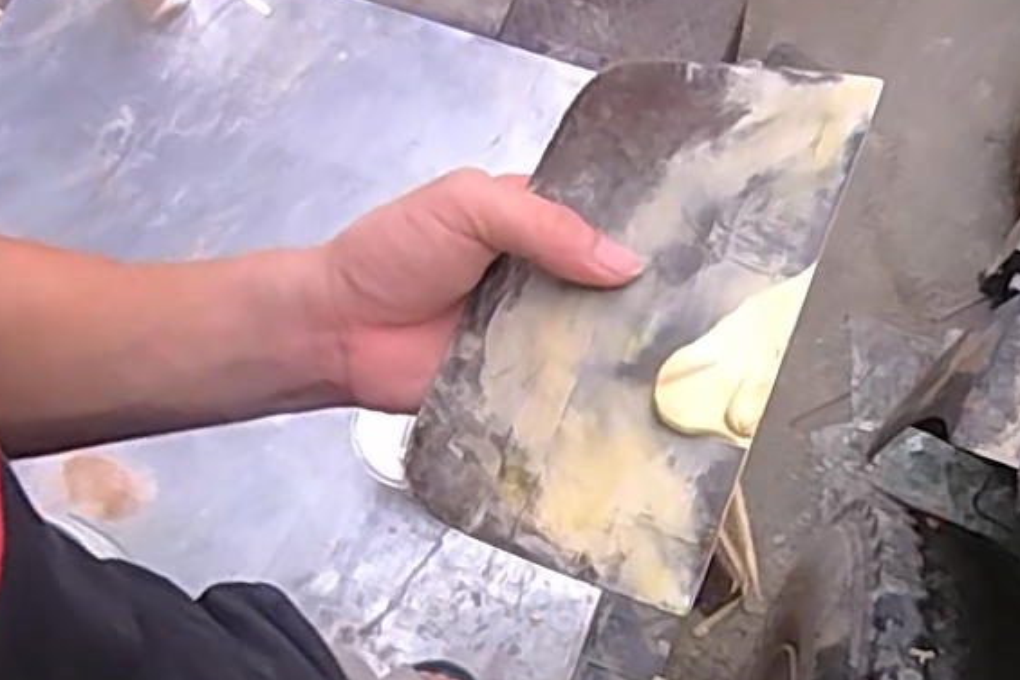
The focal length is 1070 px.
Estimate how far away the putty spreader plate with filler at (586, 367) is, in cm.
35.5
